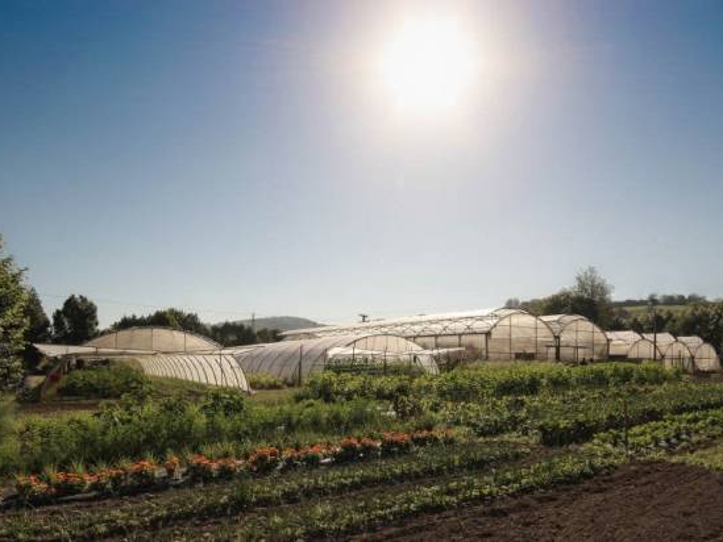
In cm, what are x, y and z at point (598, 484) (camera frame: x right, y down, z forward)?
(356, 322, 903)

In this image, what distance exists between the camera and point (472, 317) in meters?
38.2

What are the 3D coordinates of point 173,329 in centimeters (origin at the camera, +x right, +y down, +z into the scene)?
(-1041, 326, 3367)

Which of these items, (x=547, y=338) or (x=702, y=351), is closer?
(x=547, y=338)

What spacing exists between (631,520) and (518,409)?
30.5 ft

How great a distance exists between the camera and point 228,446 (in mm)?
10834

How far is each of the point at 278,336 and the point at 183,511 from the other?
192 feet

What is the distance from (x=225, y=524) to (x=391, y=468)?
10.6 ft

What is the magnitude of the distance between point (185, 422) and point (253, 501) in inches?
155

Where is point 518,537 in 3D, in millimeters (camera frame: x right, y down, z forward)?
(1751, 2982, 6725)

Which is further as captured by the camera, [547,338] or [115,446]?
[547,338]

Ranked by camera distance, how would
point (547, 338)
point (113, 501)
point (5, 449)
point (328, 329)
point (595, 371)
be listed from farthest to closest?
1. point (328, 329)
2. point (547, 338)
3. point (595, 371)
4. point (5, 449)
5. point (113, 501)

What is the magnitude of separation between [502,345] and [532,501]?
25.4m

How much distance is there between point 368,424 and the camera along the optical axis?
1398cm

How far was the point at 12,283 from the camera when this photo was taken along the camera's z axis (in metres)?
20.2

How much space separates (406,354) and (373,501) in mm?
20552

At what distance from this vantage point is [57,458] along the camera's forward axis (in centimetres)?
990

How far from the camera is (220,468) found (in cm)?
957

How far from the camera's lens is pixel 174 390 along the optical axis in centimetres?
2156

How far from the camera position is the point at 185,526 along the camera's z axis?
703 centimetres

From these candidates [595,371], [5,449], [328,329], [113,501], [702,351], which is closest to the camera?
[113,501]

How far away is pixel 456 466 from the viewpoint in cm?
1003

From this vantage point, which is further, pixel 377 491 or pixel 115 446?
pixel 115 446
